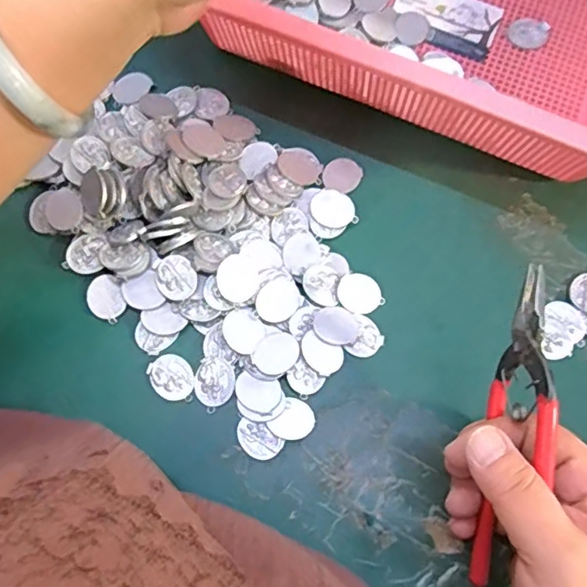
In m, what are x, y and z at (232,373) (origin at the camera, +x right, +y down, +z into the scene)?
(-0.032, 0.042, 0.304)

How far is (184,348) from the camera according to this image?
0.309 metres

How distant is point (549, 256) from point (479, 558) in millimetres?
170

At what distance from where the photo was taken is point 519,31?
14.42 inches

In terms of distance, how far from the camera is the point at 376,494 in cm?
29.1

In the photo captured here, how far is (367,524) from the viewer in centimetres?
28.6

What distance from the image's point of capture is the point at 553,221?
1.110ft

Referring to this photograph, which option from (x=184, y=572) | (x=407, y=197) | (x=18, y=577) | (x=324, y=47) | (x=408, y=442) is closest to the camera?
(x=18, y=577)

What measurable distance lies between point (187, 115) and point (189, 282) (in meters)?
0.110

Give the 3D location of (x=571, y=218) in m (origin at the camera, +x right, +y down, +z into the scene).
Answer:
(0.164, -0.044, 0.339)

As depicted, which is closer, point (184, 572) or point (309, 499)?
point (184, 572)

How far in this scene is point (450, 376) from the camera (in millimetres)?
312

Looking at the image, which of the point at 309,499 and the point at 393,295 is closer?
the point at 309,499

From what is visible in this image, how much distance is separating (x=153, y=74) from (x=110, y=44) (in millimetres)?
203

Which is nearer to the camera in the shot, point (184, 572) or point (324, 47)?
point (184, 572)

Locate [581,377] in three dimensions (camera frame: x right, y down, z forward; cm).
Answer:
(15.6, 4.6, 31.0)

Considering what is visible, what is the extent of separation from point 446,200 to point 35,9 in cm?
24.0

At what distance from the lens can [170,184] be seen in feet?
1.028

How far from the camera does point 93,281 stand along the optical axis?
1.034 feet

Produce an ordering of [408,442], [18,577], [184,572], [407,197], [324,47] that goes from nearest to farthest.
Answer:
[18,577] < [184,572] < [324,47] < [408,442] < [407,197]

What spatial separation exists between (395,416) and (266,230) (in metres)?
0.125

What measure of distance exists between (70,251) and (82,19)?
16.1 centimetres

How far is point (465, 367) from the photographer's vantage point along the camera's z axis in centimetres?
31.3
